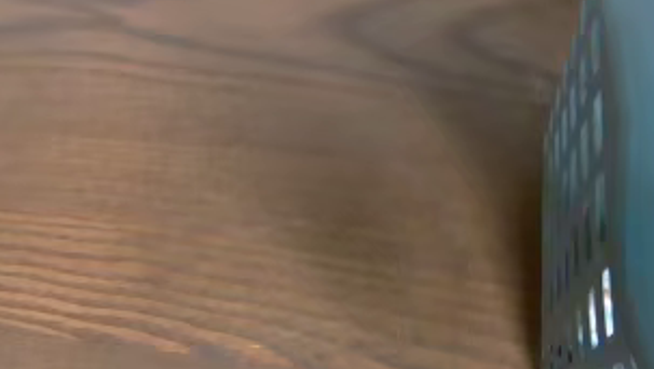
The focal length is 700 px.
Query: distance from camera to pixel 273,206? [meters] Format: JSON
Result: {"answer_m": 0.468}
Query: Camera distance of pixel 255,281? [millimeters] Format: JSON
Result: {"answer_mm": 446}
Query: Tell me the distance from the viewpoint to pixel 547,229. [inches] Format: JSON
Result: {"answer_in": 16.5}
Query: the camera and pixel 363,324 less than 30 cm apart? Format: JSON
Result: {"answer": false}
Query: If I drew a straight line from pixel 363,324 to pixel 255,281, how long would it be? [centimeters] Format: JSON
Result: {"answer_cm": 7.3}
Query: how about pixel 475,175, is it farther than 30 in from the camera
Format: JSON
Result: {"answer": false}
